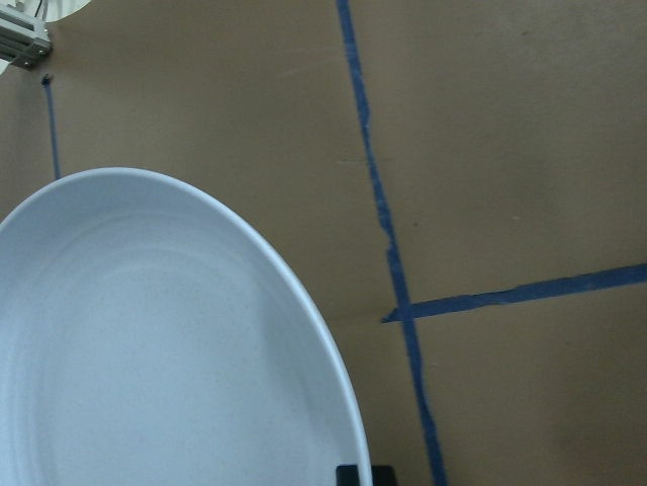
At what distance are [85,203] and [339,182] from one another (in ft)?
0.678

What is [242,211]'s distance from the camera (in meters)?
0.412

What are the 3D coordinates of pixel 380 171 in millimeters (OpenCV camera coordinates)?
(41, -51, 343)

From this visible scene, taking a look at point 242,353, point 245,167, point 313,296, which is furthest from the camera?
point 245,167

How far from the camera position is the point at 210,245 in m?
0.178

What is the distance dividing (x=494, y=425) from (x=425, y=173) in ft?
0.564

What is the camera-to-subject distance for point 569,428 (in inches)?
10.92

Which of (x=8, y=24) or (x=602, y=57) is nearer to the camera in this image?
(x=602, y=57)

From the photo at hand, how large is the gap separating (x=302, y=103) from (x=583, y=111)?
0.668 ft

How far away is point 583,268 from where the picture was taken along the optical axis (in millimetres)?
276

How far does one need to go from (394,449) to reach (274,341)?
0.210 metres

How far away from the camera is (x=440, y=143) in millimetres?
322

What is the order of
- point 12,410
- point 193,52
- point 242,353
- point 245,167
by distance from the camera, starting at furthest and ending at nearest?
1. point 193,52
2. point 245,167
3. point 12,410
4. point 242,353

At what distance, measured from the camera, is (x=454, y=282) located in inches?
12.36

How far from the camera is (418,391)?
325mm

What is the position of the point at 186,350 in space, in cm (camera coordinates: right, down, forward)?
(-5.5, 4.4, 18.7)

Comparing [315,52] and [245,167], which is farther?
[245,167]

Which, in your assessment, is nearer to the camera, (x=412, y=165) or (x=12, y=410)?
(x=12, y=410)

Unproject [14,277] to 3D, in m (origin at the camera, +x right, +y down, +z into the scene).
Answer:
(-0.137, 0.016, 0.205)

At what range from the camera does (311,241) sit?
373 millimetres

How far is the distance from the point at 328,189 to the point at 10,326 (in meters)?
0.226

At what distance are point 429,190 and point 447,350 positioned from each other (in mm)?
110

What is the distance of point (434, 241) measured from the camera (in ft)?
1.056
